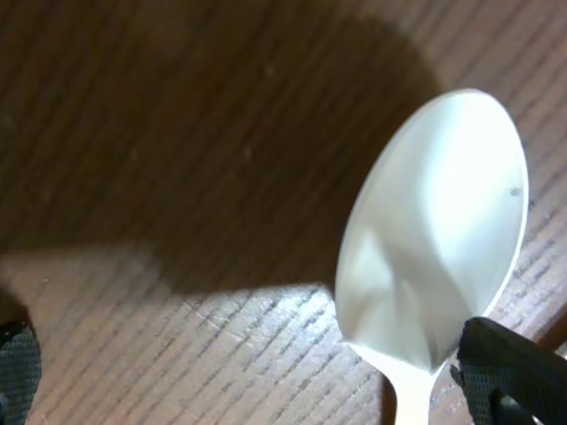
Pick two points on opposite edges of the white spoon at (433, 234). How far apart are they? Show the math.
Physical size ≈ 5.5 cm
Endpoints: (369, 363), (498, 105)
Apparent size = √((498 − 369)² + (363 − 105)²) = 288 px
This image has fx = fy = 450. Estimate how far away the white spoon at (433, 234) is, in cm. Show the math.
Depth = focal length × physical size ÷ apparent size = 450 × 5.5 ÷ 288 = 8.6 cm
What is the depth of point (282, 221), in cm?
9.0
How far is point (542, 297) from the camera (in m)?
0.102
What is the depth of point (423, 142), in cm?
7.6
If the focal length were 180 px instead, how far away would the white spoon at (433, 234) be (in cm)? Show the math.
Depth = focal length × physical size ÷ apparent size = 180 × 5.5 ÷ 288 = 3.4 cm
